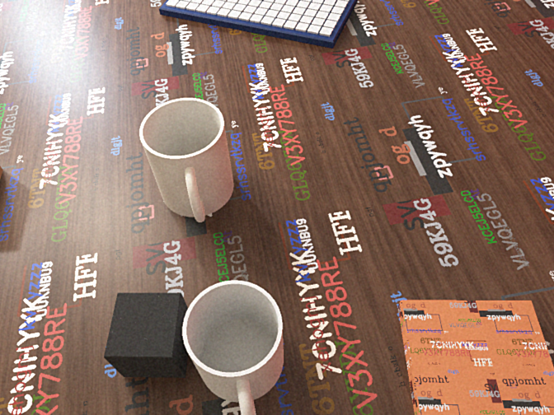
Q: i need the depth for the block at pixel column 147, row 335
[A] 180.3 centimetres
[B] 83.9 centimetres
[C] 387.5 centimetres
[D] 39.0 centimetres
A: D
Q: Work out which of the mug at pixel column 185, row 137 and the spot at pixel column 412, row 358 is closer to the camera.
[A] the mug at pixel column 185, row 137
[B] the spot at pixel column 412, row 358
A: B
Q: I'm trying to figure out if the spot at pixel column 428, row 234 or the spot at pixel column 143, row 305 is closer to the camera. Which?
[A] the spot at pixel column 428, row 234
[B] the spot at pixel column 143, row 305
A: B
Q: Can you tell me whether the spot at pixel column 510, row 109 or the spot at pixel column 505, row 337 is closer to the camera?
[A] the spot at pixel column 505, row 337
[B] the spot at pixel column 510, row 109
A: A
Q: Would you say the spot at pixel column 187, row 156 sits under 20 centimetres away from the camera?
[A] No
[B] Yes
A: A
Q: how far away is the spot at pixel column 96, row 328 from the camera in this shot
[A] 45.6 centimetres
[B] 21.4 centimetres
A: A
